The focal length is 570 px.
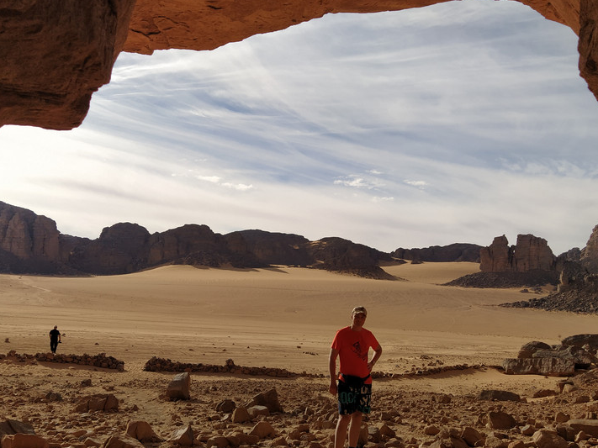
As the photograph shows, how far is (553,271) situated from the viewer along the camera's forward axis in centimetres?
7639

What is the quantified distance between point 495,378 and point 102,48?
13.4 meters

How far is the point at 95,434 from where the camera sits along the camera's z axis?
6.79 m

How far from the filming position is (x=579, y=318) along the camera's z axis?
42.3 m

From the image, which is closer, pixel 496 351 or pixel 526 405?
pixel 526 405

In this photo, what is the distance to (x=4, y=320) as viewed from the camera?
93.7 ft

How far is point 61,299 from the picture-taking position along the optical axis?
46265 millimetres

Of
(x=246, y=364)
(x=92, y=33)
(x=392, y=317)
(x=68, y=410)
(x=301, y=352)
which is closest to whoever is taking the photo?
(x=92, y=33)

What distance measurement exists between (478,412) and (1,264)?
81.6 meters

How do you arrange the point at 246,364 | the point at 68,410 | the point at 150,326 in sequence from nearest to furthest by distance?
1. the point at 68,410
2. the point at 246,364
3. the point at 150,326

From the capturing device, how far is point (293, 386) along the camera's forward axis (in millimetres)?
12551

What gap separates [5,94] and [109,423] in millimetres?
4671

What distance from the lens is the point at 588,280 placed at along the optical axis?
4988cm

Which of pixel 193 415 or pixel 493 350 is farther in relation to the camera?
pixel 493 350

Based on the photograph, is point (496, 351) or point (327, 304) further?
point (327, 304)

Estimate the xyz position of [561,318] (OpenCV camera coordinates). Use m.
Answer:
(19.38, 7.05, 42.21)

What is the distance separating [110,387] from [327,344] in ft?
49.9

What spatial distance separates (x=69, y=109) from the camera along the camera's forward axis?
5.27 m

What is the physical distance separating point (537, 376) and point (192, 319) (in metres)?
25.0

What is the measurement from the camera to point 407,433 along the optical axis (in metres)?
7.31

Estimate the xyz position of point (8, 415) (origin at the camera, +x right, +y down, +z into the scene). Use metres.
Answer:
(-4.06, 2.69, 7.84)

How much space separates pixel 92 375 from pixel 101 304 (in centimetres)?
3376

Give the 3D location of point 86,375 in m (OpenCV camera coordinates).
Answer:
(-5.00, 3.56, 13.21)
